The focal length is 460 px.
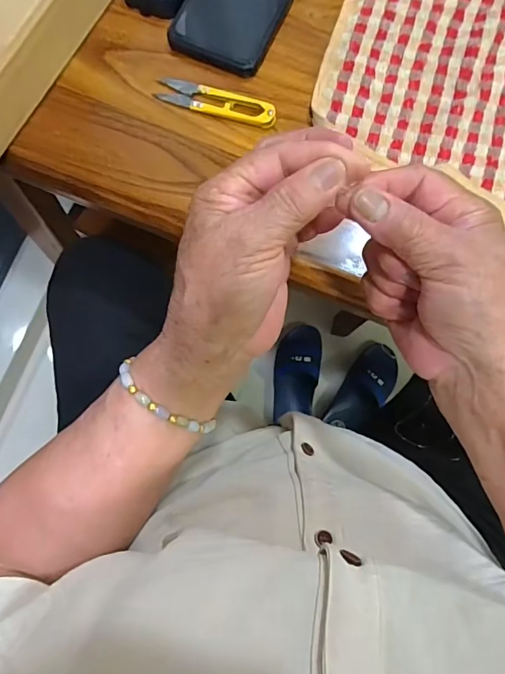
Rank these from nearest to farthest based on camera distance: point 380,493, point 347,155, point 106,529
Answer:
point 347,155, point 106,529, point 380,493

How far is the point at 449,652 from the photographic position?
0.650ft

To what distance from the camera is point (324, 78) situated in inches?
14.45

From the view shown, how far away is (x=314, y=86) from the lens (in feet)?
1.210

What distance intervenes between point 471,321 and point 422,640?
5.64 inches

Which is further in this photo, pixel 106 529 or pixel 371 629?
pixel 106 529

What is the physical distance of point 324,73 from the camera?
36.8cm

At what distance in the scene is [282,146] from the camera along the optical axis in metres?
0.222

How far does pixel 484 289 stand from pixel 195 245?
0.136m

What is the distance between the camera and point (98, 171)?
359 mm

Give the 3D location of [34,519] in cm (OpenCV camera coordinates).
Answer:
(-11.8, 9.9, 24.9)

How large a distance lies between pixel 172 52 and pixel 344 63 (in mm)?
142

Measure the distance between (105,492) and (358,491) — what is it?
0.565 ft

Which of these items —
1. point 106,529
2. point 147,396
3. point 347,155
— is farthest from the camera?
point 106,529

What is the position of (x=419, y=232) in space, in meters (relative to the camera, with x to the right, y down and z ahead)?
(0.079, -0.049, 0.217)

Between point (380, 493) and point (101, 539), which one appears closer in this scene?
point (101, 539)

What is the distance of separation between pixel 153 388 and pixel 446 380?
15.3 cm

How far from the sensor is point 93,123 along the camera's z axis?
1.204 feet

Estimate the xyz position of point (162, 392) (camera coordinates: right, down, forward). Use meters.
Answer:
(-0.047, 0.028, 0.238)

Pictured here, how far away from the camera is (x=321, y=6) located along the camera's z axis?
385 mm

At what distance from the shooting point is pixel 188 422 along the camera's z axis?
251 millimetres

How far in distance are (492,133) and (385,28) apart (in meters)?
0.124

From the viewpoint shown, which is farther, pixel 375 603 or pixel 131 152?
pixel 131 152
